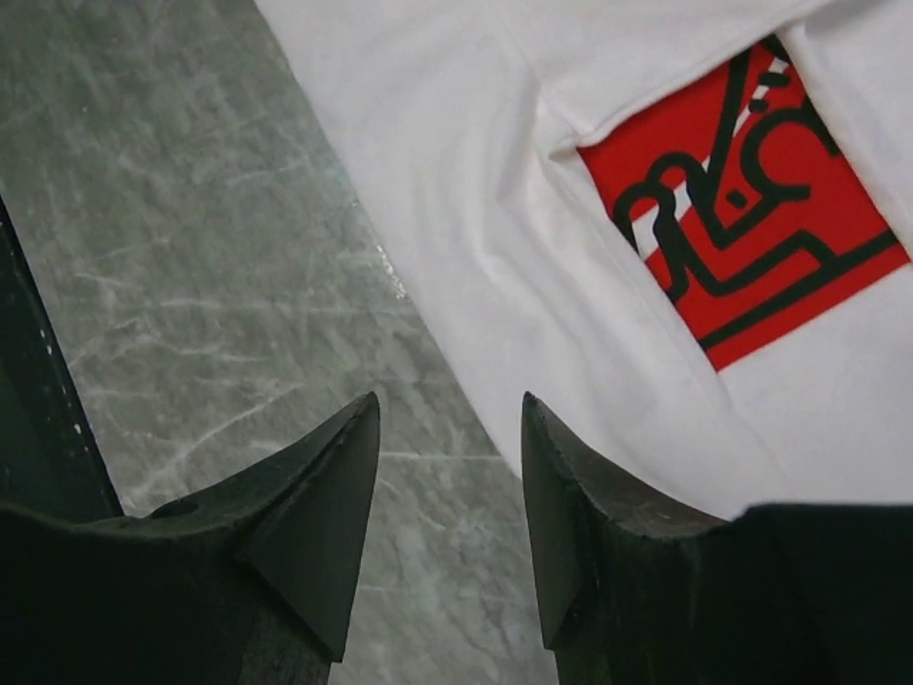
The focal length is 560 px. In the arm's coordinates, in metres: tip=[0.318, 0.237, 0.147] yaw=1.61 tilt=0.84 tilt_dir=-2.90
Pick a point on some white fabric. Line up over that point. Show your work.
White fabric: at (458, 106)
Where the gripper would land: (515, 364)
Error right in the picture ≈ -0.026 m
Error up in the picture ≈ 0.122 m
Picture right, in the arm's axes = (cos(yaw), sin(yaw)) = (cos(1.61), sin(1.61)) = (-0.039, 0.999)
Picture up, in the arm's axes = (-sin(yaw), cos(yaw)) = (-0.999, -0.039)
Move = error right × picture right + error up × picture up = -0.026 × (-0.039, 0.999) + 0.122 × (-0.999, -0.039) = (-0.121, -0.031) m
Goal = tip + move = (0.318, 0.237) + (-0.121, -0.031) = (0.197, 0.206) m
Length of the move = √((-0.121)² + (-0.031)²) = 0.125 m
Already lined up (within 0.02 m)? 0.125 ≥ 0.02, so no
